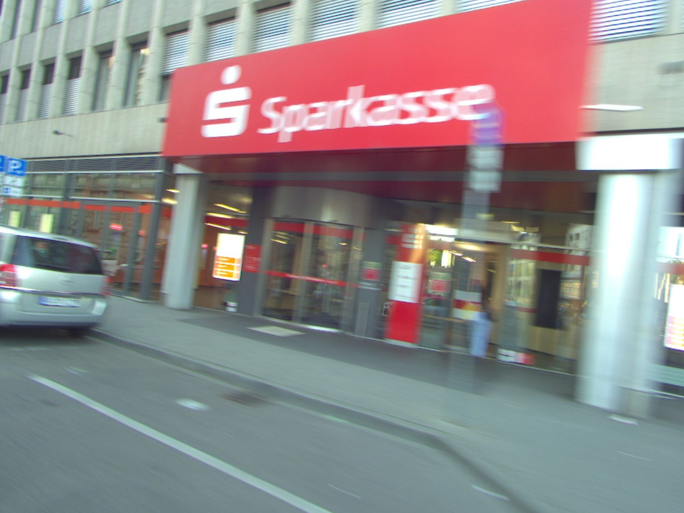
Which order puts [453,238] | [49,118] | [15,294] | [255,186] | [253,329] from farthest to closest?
[49,118] → [255,186] → [453,238] → [253,329] → [15,294]

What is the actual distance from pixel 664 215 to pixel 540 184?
1.93 meters

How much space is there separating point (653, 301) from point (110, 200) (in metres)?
13.0

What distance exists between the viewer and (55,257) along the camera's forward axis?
20.0 ft

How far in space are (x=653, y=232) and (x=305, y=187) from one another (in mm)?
7019

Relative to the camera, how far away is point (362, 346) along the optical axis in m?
8.98

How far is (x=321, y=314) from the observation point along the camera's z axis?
49.7 feet

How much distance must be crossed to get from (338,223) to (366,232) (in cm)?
74

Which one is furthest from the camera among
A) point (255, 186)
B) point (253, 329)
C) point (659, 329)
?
point (255, 186)

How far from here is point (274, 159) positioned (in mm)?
8420

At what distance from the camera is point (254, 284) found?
1135cm

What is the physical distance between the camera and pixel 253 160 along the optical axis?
8692 millimetres

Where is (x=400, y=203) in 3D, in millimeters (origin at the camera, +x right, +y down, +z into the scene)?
(1476, -1291, 11060)

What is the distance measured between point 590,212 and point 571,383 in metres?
3.58

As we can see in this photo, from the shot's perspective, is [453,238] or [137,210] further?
[137,210]

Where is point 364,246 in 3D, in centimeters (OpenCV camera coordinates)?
(55, -24, 1062)

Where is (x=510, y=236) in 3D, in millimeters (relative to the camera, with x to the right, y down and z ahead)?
(3792, -420, 9783)

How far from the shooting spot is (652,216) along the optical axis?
6.30 metres

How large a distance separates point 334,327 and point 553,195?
617cm

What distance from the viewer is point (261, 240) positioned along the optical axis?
37.4ft

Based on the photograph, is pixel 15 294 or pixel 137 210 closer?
pixel 15 294

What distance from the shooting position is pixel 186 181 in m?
11.2

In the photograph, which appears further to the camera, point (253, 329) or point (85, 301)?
point (253, 329)
